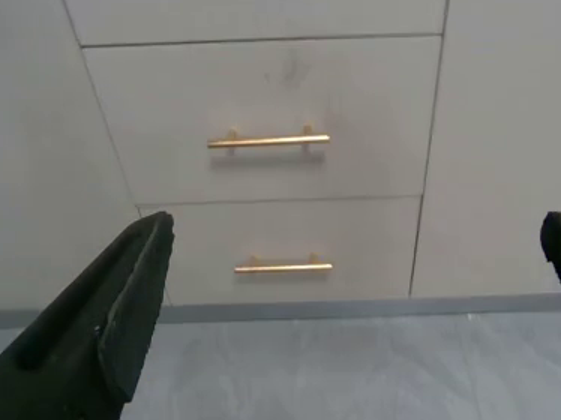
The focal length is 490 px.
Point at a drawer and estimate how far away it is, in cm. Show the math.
Pixel: (348, 87)
Endpoints: (109, 126), (431, 115)
Size in pixels = √((431 - 109)² + (126 - 115)²) = 322 px
Physical size ≈ 41.9 cm
Distance from the camera = focal length × physical size / size in pixels = 490 × 41.9 / 322 = 63.8 cm
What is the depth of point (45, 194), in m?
0.717
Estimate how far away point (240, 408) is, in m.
0.813
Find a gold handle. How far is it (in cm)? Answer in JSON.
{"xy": [252, 267], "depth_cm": 81.9}
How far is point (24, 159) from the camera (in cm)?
67.3
